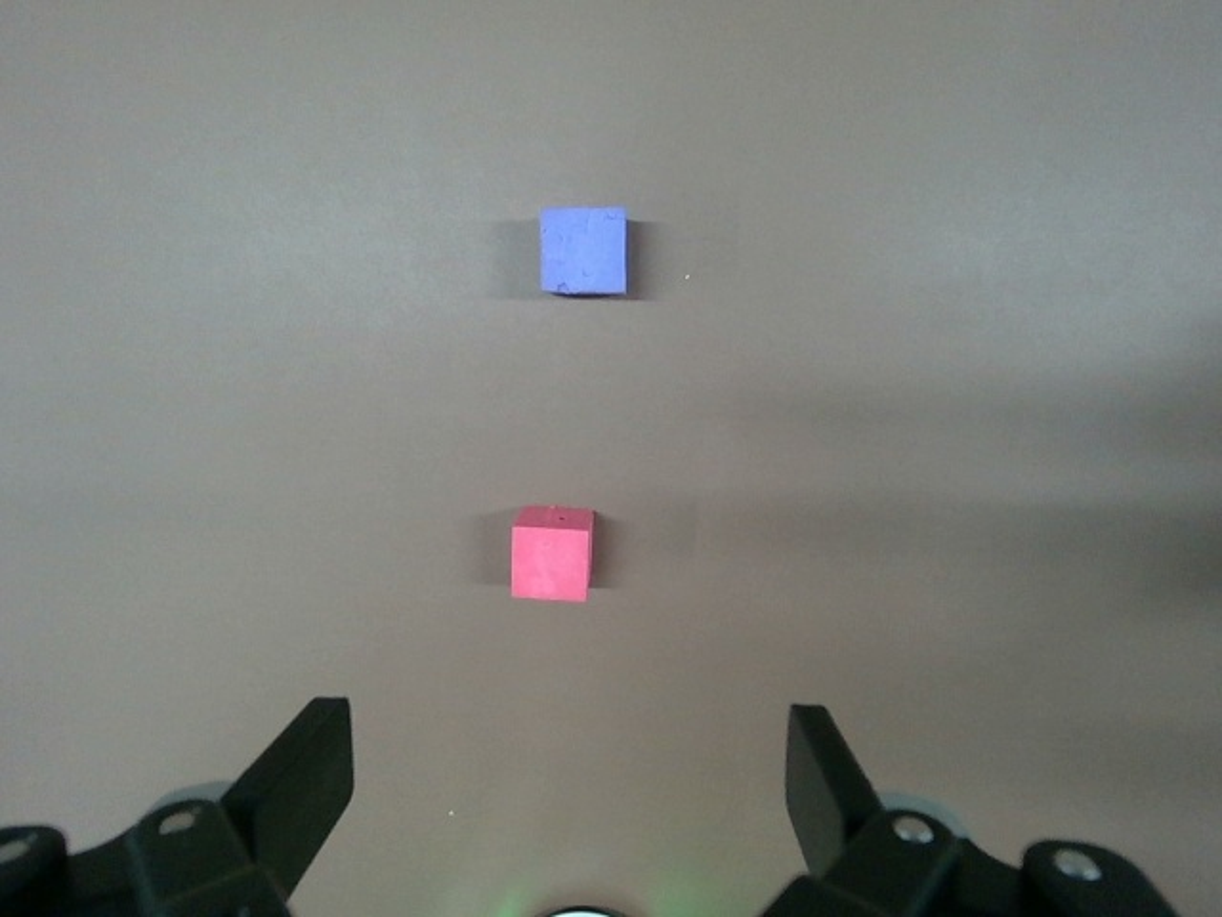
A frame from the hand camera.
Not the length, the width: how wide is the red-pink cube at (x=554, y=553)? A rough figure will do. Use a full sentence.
To grasp the red-pink cube at (x=554, y=553), the gripper must open about 6 cm.
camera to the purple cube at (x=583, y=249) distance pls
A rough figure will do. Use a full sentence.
As far as I can tell, the purple cube at (x=583, y=249) is 53 cm from the camera.
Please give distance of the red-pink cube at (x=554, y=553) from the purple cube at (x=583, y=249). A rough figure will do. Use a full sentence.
The actual distance between the red-pink cube at (x=554, y=553) and the purple cube at (x=583, y=249) is close to 23 cm.
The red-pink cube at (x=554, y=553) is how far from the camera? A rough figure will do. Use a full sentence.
The red-pink cube at (x=554, y=553) appears at a camera distance of 58 cm.
